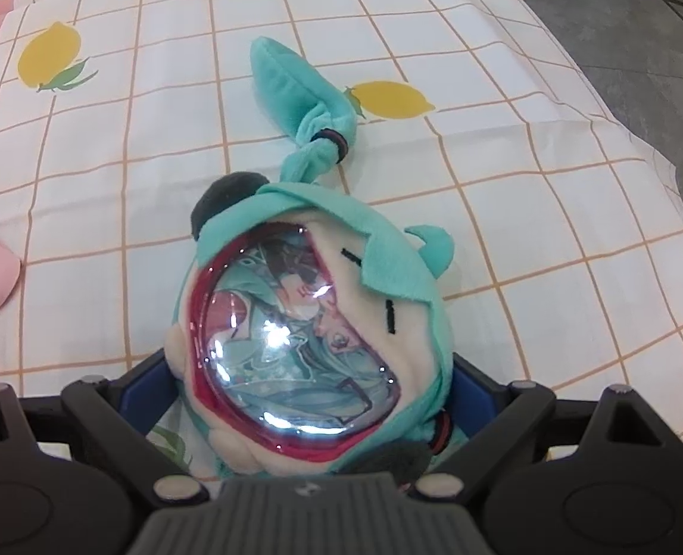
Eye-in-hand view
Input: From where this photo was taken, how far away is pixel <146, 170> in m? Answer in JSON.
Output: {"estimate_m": 0.182}
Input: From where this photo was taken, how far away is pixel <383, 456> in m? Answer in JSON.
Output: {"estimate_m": 0.104}
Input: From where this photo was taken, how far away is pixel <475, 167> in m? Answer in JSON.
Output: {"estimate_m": 0.196}
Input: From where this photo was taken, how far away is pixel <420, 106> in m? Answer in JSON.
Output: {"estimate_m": 0.210}
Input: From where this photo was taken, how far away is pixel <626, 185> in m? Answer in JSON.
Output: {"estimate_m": 0.204}
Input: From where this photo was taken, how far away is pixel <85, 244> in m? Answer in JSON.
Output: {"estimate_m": 0.164}
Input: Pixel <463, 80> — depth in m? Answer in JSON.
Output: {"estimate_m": 0.222}
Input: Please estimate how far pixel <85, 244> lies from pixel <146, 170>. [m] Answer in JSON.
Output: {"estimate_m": 0.043}
